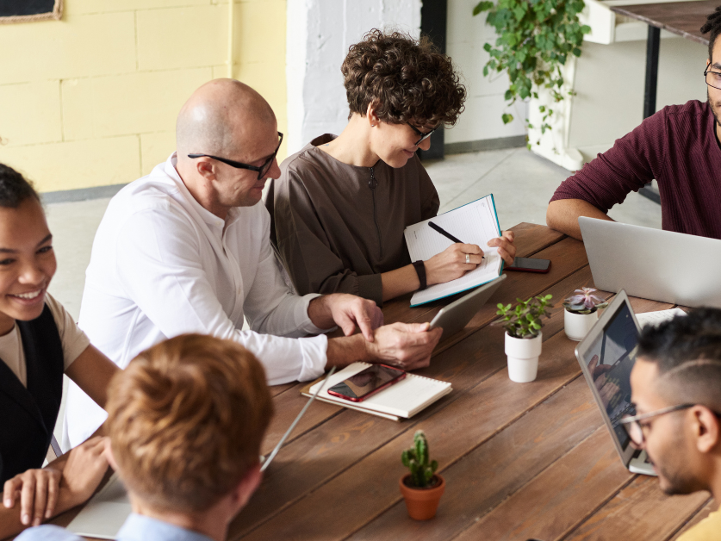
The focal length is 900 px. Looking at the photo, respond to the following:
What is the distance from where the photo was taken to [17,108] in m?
4.75

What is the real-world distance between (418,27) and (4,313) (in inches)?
144

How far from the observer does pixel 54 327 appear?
68.4 inches

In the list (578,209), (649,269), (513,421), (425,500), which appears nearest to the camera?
(425,500)

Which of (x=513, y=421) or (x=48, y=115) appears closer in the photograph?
(x=513, y=421)

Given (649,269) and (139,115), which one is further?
(139,115)

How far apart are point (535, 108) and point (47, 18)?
9.38ft

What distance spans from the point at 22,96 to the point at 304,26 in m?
1.49

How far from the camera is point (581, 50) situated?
511 cm

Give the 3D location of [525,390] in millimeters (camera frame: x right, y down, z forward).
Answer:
(330, 241, 1788)

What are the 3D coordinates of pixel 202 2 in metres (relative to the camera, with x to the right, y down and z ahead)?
(-0.84, -1.44, 4.88)

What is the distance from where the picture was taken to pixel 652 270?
6.84 ft

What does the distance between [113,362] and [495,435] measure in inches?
33.1

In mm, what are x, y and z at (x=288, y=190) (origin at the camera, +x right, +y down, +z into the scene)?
(-184, -204, 2321)

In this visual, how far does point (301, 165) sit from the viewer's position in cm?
236

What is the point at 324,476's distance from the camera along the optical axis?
153 centimetres

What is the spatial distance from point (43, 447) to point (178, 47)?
11.7 ft

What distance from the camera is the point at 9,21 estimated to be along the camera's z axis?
4573 mm

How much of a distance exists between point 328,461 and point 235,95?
84 cm

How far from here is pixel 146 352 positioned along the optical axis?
1.03 m

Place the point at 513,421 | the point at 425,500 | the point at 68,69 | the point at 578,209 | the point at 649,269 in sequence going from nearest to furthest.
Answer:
1. the point at 425,500
2. the point at 513,421
3. the point at 649,269
4. the point at 578,209
5. the point at 68,69

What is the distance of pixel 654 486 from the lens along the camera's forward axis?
1.47 metres

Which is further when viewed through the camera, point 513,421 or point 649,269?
point 649,269
